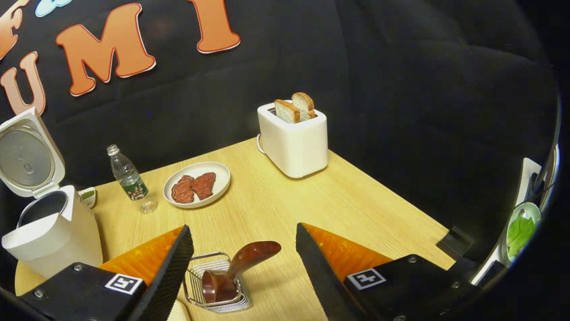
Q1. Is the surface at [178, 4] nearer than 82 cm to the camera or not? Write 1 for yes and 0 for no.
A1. 1

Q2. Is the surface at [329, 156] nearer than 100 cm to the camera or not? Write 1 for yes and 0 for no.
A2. 1

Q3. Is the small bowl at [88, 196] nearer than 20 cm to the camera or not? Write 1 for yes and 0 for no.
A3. 0

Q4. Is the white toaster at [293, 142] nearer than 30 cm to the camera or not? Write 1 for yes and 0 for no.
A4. 0

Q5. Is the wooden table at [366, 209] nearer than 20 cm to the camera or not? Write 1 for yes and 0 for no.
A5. 0

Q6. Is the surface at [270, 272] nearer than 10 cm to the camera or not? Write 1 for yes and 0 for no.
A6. 0

